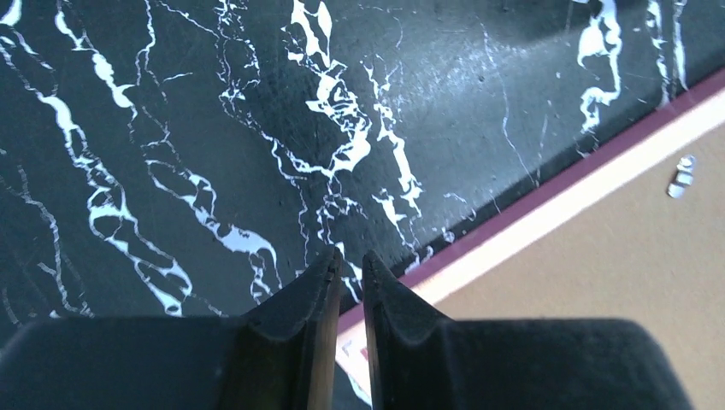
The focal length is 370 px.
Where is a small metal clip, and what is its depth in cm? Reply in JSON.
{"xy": [683, 179], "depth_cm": 20.7}
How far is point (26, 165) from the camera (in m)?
0.199
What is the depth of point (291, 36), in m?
0.185
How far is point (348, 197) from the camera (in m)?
0.208
